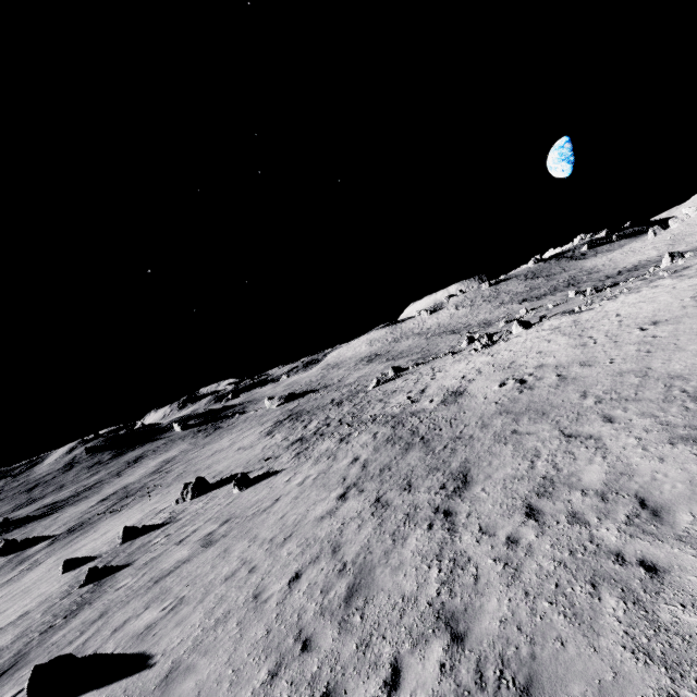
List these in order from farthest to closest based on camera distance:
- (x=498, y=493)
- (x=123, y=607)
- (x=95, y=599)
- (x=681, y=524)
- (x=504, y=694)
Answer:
(x=95, y=599) → (x=123, y=607) → (x=498, y=493) → (x=681, y=524) → (x=504, y=694)

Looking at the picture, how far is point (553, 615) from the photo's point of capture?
5.03 m

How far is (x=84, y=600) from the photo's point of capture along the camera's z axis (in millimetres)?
13430

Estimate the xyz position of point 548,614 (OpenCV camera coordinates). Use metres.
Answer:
(2.91, 3.88, 5.08)

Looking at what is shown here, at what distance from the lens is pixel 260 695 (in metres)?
5.80

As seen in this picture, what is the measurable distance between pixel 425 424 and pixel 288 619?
1064 cm

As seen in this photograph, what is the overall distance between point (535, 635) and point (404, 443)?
10.2 meters

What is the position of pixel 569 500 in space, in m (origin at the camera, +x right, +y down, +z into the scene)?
(4.56, 3.14, 7.20)

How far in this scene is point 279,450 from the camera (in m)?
27.5

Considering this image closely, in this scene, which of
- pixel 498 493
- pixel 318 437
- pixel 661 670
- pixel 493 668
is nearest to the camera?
pixel 661 670

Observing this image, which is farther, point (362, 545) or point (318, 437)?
point (318, 437)

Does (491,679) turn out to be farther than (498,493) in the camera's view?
No

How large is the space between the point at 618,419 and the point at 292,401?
6525 cm

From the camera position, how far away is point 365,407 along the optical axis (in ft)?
98.0

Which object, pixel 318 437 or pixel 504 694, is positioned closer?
pixel 504 694

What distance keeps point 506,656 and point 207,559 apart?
1059 centimetres

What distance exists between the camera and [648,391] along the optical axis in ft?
32.2

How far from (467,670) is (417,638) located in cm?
98

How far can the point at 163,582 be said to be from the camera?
1174 centimetres

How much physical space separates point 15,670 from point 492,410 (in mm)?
17501

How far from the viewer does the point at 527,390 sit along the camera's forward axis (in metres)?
14.5

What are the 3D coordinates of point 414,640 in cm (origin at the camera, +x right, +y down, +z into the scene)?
(106, 469, 559)

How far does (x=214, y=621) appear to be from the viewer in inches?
326
